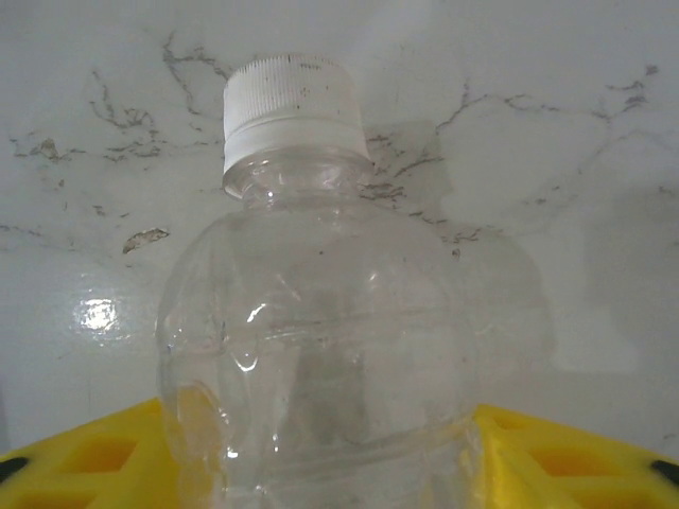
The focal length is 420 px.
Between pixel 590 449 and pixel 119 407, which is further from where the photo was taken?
pixel 119 407

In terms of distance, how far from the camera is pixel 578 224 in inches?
4.66

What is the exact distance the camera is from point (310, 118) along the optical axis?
8.5cm

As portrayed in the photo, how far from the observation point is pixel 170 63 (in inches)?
5.05

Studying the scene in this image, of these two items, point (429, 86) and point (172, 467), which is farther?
point (429, 86)

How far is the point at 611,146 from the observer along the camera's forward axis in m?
0.120

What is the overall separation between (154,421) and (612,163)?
0.439 ft

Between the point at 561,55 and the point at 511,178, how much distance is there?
40mm

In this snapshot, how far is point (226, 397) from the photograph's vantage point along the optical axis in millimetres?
68

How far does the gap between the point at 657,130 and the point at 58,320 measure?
184 mm

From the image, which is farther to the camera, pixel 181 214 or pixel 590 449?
pixel 181 214

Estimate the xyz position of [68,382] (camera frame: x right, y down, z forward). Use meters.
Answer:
(-0.080, 0.037, 0.121)

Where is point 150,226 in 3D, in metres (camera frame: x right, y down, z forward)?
(-0.056, -0.009, 0.124)

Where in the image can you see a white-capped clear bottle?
(318, 339)

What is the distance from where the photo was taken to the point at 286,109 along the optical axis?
0.276 feet

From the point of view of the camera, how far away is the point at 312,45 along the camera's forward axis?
127 mm

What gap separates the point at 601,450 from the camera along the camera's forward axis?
0.068m

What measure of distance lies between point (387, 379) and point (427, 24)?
108mm
